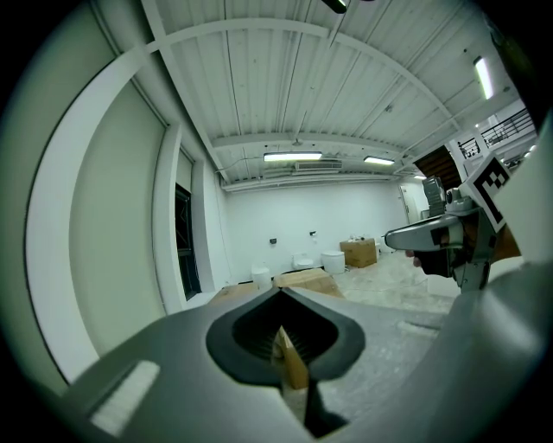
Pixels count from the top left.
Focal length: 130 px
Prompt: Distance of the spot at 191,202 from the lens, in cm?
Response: 173.7 centimetres

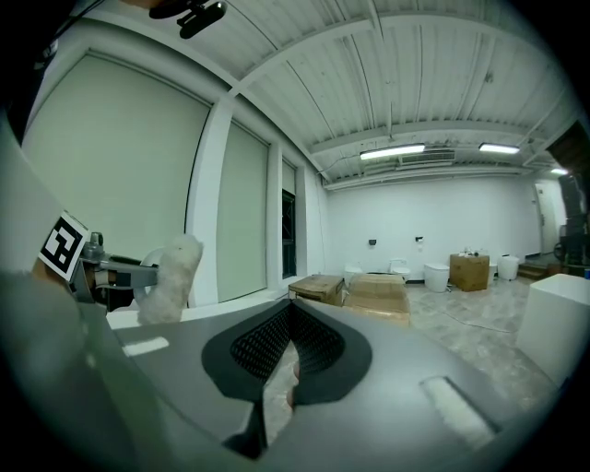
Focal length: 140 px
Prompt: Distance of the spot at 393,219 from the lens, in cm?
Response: 278.5 centimetres

